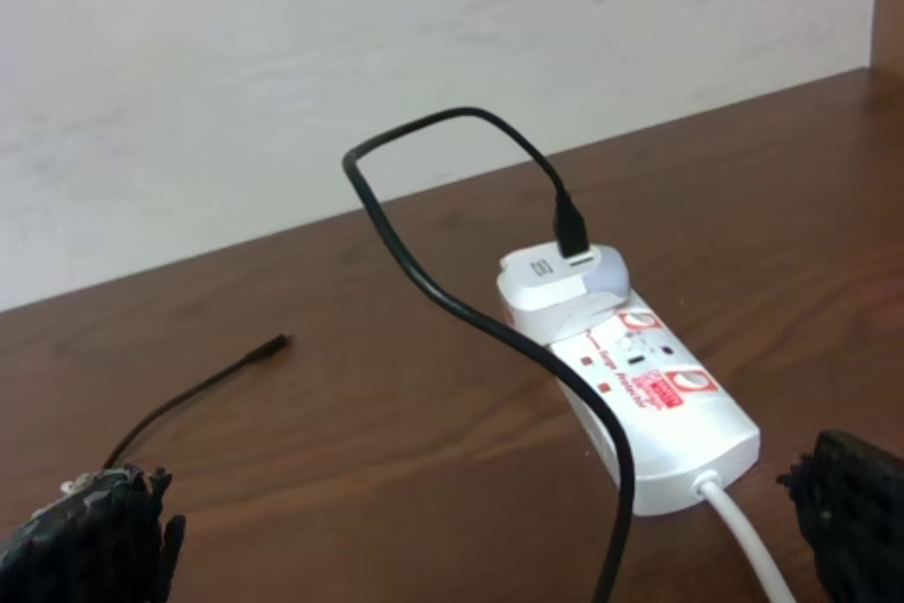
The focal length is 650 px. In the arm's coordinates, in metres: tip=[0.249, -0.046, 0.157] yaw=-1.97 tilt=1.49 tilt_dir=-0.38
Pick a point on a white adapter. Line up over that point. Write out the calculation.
White adapter: at (575, 306)
Where the gripper would land: below the image
Offset right in the image ~ 0.040 m
Offset up in the image ~ 0.226 m
Image right, in the arm's axes = (cos(yaw), sin(yaw)) = (cos(-1.97), sin(-1.97)) = (-0.389, -0.921)
Image up, in the arm's axes = (-sin(yaw), cos(yaw)) = (0.921, -0.389)
Move = offset right * image right + offset up * image up = 0.040 * (-0.389, -0.921) + 0.226 * (0.921, -0.389) = (0.193, -0.125) m
Target = tip + move = (0.249, -0.046) + (0.193, -0.125) = (0.442, -0.171) m
Length of the move = sqrt(0.193**2 + (-0.125)**2) = 0.230 m
Lined up before the move (within 0.02 m)? 0.230 >= 0.02, so no
